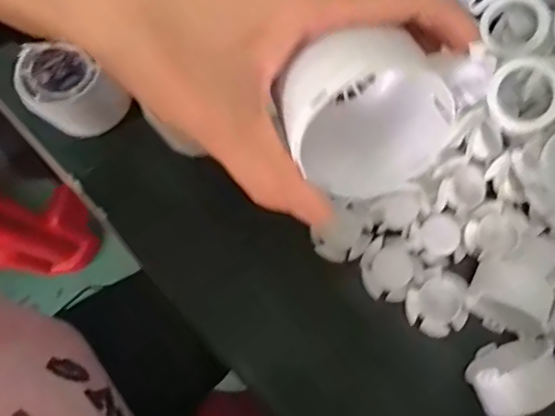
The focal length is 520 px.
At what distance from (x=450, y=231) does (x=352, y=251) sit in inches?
2.72

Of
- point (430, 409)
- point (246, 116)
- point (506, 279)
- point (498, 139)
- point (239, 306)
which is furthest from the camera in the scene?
point (239, 306)

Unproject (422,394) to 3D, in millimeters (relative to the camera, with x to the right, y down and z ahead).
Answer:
(115, 145, 409)

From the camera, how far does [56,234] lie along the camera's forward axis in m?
1.033

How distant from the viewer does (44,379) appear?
0.279 m

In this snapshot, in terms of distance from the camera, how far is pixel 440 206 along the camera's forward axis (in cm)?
34.7

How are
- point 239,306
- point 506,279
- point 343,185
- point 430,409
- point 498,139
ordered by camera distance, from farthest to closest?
point 239,306 → point 430,409 → point 498,139 → point 506,279 → point 343,185

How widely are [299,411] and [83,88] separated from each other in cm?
29.5

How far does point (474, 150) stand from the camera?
330 mm

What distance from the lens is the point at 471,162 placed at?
335 millimetres

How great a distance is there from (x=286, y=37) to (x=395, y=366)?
13.14 inches

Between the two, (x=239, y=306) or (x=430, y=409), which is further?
(x=239, y=306)

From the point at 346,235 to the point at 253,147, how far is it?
0.185m

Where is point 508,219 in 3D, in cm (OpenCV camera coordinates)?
(15.7, 0.8, 33.4)

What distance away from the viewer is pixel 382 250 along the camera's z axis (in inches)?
13.61

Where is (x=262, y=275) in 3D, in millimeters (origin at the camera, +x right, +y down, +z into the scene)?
(-10, 56, 456)

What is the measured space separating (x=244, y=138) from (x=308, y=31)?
0.041 metres

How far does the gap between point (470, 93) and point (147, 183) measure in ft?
0.927

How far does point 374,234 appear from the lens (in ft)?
1.131

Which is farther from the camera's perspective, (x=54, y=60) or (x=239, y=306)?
(x=239, y=306)

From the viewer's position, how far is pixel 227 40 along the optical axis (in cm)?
16.3

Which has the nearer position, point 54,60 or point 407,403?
point 54,60

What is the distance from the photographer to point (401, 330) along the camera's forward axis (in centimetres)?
42.9
